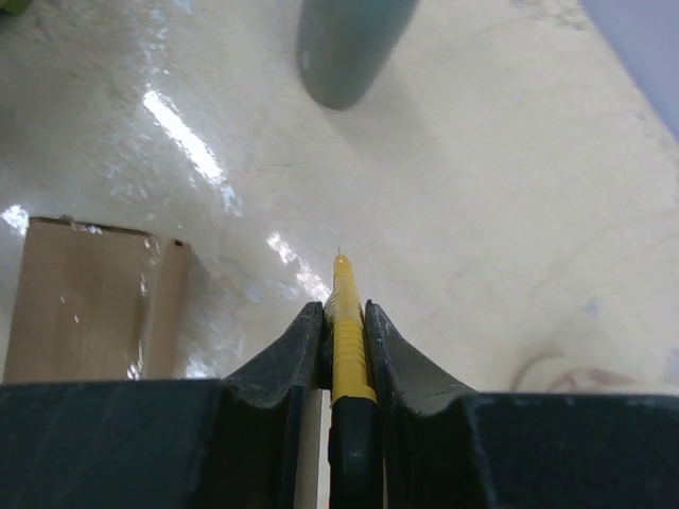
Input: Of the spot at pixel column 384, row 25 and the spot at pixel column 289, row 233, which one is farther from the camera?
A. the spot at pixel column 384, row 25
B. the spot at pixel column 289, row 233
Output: B.
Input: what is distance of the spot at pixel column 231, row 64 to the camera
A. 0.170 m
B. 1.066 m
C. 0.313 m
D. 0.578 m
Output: C.
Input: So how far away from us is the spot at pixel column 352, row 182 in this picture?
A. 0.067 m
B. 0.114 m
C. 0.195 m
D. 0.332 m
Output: D.
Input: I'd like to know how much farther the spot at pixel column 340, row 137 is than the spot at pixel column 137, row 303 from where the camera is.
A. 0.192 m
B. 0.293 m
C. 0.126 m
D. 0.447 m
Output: C.
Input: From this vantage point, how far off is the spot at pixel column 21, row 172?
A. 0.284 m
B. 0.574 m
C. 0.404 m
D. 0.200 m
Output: A.
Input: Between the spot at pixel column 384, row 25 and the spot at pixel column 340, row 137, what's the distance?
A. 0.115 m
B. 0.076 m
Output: A.
